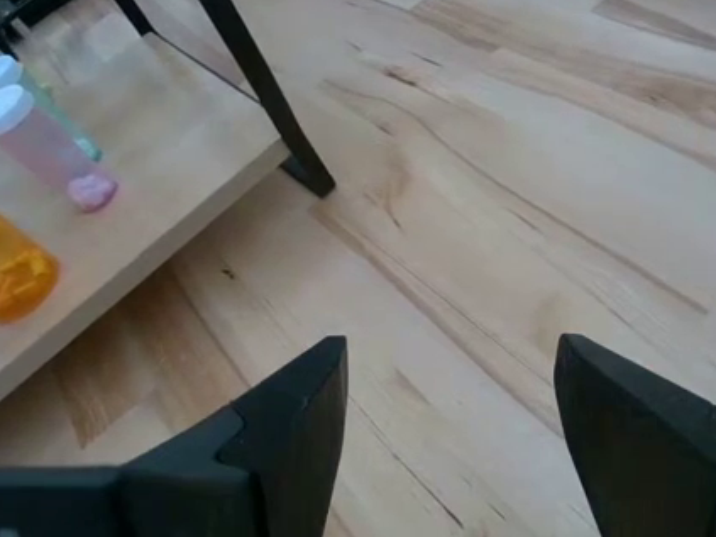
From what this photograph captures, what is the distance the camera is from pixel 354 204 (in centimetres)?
28.7

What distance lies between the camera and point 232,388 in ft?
0.82

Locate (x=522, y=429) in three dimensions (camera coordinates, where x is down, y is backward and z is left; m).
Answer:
(0.058, -0.194, -0.059)

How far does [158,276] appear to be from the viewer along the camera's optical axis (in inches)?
12.17

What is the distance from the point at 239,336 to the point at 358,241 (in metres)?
0.07

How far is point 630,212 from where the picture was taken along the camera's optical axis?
0.23 metres

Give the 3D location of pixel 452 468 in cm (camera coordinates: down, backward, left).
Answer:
(7.1, -19.6, -3.4)

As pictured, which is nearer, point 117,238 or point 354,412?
point 354,412

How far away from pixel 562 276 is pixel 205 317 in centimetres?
17.1

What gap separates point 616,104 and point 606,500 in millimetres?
232

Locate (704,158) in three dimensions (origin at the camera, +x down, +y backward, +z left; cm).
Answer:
(-4.8, -22.8, -15.0)

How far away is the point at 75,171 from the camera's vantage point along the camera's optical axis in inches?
11.01

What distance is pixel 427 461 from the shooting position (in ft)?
0.66

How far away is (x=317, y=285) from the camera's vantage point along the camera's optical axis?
266 mm

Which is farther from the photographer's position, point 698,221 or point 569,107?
point 569,107

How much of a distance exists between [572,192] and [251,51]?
0.508 feet

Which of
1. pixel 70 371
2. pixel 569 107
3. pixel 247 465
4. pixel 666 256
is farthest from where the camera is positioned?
pixel 70 371

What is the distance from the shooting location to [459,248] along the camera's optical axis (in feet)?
0.81

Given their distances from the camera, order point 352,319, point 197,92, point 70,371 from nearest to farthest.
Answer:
point 352,319
point 70,371
point 197,92

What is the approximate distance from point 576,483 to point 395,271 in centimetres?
11.7

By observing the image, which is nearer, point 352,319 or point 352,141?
point 352,319

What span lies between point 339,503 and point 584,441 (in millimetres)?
136

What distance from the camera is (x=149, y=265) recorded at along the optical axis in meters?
0.27
